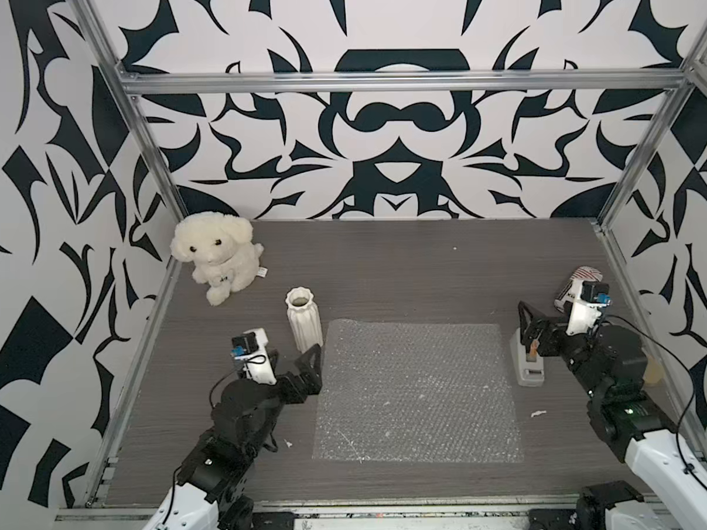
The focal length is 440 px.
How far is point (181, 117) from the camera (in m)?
1.02
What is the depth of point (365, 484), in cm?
81.5
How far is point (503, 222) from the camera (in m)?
1.27
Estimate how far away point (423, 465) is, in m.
0.83
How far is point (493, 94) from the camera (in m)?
0.99
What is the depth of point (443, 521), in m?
0.78
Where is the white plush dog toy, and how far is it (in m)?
(221, 250), 0.949 m
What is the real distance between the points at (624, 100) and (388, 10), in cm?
57.4
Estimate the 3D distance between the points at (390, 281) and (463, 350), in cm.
24.8
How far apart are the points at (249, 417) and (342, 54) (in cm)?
72.3
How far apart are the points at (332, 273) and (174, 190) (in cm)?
48.5
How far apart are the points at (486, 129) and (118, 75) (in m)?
0.81
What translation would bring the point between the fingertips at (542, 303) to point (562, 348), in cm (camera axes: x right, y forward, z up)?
-0.3, -9.5, -6.5
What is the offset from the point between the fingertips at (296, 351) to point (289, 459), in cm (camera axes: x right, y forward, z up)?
-2.0, 2.9, -21.2
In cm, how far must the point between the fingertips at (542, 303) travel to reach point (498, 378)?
21.5
